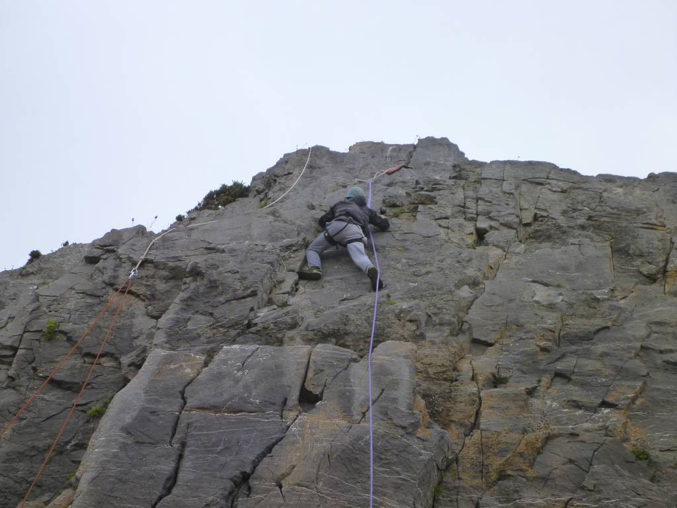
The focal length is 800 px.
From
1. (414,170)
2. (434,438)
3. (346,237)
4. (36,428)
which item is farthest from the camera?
(414,170)

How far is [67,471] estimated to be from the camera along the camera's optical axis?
1264cm

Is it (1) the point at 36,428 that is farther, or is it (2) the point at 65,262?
(2) the point at 65,262

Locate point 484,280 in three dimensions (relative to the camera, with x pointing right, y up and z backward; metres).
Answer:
(2.77, -0.51, -15.26)

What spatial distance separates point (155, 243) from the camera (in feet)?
55.3

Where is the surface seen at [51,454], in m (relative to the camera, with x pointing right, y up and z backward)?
(-4.57, -3.20, -12.80)

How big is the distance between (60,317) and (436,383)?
7.30 metres

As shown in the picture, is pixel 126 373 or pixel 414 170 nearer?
pixel 126 373

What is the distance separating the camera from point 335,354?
40.2ft

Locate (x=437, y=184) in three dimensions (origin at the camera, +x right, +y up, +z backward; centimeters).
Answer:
(229, 160, -1861)

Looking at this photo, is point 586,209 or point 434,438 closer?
point 434,438

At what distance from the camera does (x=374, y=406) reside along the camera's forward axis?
11.2m

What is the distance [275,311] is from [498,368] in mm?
4002

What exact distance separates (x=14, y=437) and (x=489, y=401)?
300 inches

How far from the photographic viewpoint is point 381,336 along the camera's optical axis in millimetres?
13102

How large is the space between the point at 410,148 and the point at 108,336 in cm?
967

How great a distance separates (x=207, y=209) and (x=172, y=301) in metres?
4.59

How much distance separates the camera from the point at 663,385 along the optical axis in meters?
11.9

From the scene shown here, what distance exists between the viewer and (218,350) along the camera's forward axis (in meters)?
12.9

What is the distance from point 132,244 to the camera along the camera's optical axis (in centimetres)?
1705

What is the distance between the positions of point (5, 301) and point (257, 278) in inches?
213

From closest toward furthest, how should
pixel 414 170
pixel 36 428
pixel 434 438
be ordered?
pixel 434 438
pixel 36 428
pixel 414 170

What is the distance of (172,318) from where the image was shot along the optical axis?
14.1 m
